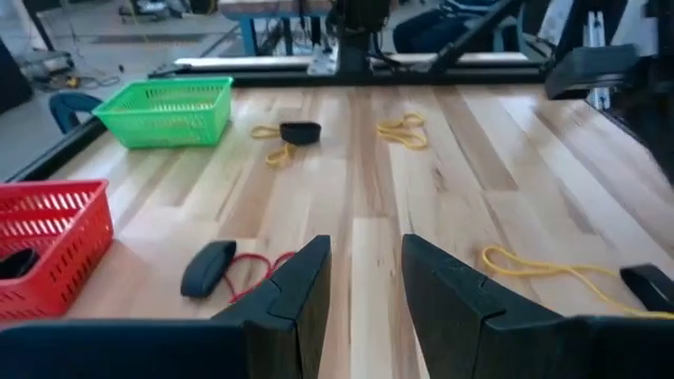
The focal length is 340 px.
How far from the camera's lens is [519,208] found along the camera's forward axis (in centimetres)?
33.4

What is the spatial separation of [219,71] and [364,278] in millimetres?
548

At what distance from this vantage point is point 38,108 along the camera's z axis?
279.0 cm

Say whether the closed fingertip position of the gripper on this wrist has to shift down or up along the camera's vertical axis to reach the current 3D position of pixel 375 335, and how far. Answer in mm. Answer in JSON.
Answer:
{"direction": "down", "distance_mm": 80}

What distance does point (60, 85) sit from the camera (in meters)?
3.184

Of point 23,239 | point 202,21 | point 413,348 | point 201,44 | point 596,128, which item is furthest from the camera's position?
point 202,21

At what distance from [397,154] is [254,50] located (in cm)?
142.7

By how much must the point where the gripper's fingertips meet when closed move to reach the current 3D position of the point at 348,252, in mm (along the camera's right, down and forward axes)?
(-2, 33, 188)

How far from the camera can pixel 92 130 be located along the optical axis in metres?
0.474

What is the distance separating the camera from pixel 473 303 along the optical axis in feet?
0.208

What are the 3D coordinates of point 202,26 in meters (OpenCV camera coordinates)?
(-1.834, -2.225, 4.549)

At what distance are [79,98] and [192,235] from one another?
350 millimetres

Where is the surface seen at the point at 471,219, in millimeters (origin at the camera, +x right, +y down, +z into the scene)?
(126, 26, 324)

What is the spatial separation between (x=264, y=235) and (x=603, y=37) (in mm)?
583

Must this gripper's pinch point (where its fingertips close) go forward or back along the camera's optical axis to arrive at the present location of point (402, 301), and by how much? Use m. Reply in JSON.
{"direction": "forward", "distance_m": 0.147}

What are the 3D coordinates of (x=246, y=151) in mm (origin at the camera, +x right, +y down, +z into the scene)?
(-119, -53, 439)

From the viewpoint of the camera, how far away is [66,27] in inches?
165.02

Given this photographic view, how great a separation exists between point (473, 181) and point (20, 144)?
3.071 meters

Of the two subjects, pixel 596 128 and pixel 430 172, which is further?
pixel 596 128

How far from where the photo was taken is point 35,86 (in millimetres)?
3195

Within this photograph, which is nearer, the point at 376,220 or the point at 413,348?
the point at 413,348

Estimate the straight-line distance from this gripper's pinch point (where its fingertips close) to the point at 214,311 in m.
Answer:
0.191

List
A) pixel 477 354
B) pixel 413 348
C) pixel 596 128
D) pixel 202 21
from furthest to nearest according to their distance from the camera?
pixel 202 21 > pixel 596 128 > pixel 413 348 > pixel 477 354

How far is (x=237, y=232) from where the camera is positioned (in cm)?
32.1

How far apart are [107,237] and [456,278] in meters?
0.332

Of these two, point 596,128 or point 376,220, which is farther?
point 596,128

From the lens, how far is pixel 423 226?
319mm
